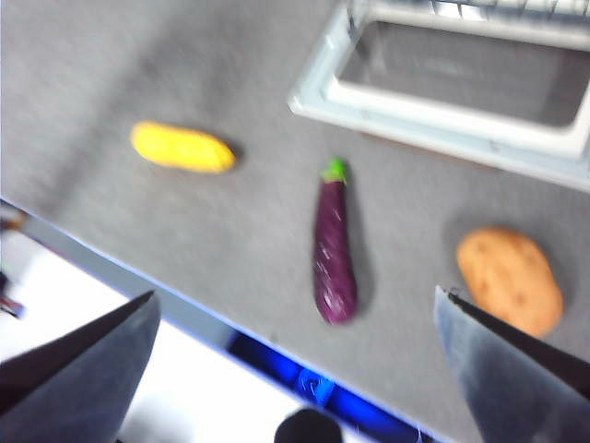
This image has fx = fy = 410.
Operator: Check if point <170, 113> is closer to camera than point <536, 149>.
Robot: no
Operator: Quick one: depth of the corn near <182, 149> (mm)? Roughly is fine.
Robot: 465 millimeters
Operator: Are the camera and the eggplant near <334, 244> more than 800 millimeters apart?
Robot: no
